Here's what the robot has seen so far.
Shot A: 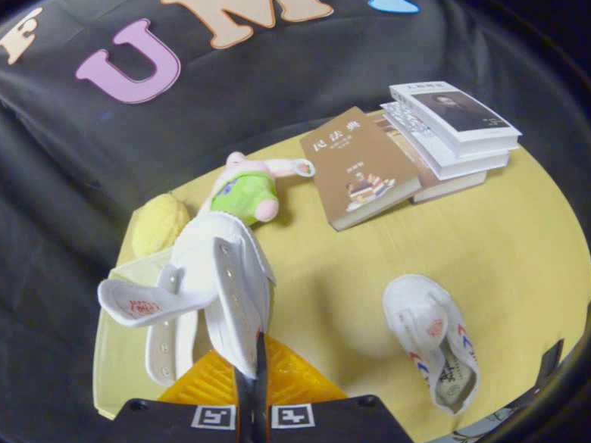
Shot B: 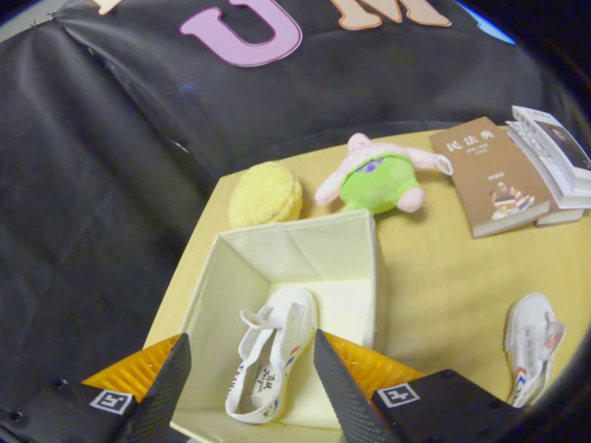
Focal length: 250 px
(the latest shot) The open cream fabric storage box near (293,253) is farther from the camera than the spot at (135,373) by 0.237 m.
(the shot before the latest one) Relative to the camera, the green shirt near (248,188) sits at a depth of 0.409 m.
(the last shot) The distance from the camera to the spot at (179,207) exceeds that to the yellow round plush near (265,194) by 0.356 m.
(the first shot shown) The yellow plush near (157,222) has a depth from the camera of 0.480 m.
